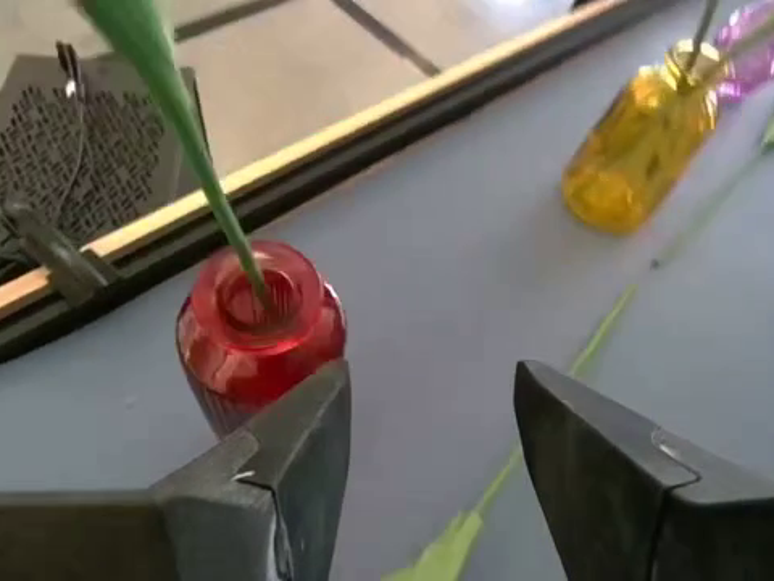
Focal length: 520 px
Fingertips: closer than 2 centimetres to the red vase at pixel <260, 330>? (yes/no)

No.

